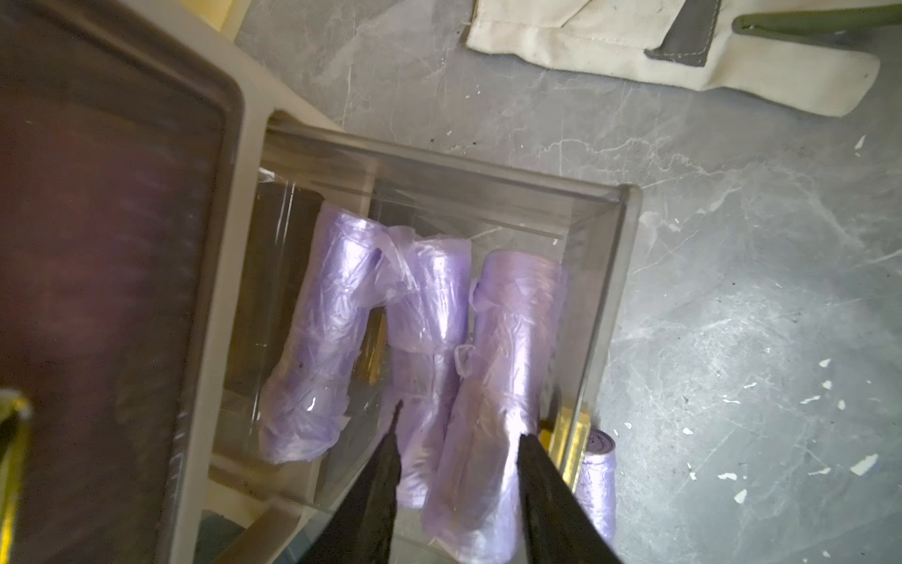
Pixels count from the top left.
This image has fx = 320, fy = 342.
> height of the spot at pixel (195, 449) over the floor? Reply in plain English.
It's 16.0 cm up.
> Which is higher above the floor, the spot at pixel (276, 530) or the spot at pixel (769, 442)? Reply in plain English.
It's the spot at pixel (276, 530).
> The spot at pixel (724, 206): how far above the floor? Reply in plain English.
Its height is 0.0 cm.
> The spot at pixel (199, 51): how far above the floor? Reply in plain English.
It's 17.5 cm up.
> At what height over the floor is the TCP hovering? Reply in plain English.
The tips are 14.7 cm up.
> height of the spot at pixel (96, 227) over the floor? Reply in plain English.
Its height is 18.9 cm.
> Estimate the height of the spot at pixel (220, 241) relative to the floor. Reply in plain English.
It's 16.2 cm up.
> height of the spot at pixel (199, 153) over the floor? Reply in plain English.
Its height is 17.0 cm.
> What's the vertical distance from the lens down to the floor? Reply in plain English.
It's 24.0 cm up.
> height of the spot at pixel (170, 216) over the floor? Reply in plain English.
It's 17.5 cm up.
